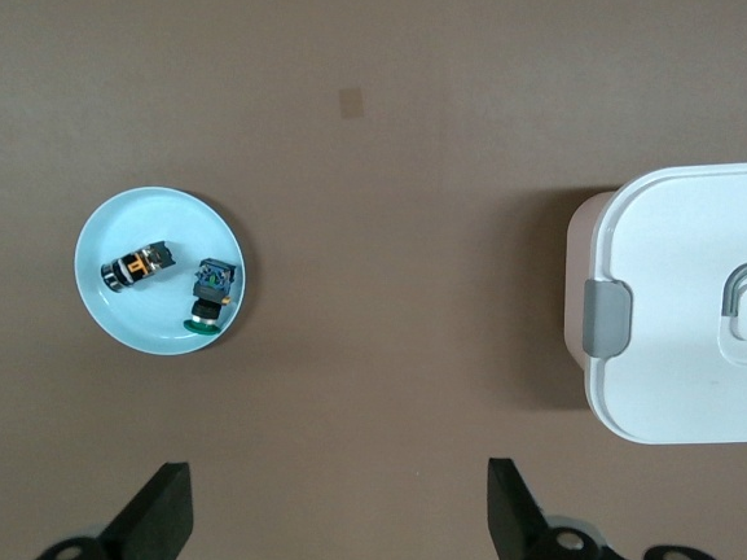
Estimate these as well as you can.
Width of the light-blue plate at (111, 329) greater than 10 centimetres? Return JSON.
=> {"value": true}
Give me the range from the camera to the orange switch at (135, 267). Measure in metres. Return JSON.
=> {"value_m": 0.520}
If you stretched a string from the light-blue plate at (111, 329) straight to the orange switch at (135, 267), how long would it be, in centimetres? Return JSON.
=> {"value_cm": 8.7}
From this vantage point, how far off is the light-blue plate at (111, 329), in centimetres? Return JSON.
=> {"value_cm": 55.4}
